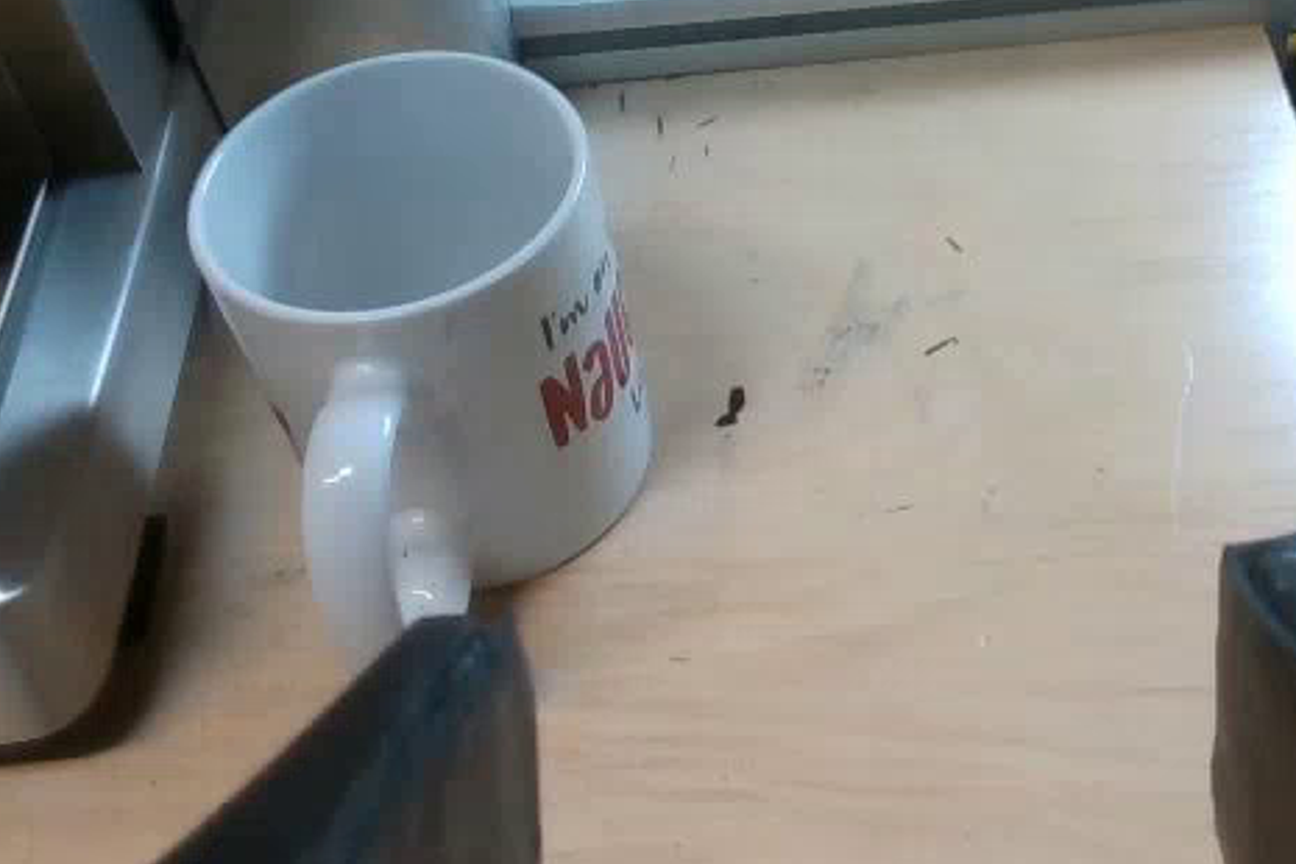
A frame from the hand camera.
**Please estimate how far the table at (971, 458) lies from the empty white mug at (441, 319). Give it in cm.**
About 14.2 cm.

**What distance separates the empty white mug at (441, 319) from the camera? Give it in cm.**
About 32.8 cm.

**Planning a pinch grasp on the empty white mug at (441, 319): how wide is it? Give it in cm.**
About 7.6 cm.

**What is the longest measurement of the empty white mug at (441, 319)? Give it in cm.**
About 12.1 cm.

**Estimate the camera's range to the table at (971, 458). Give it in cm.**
About 41.3 cm.

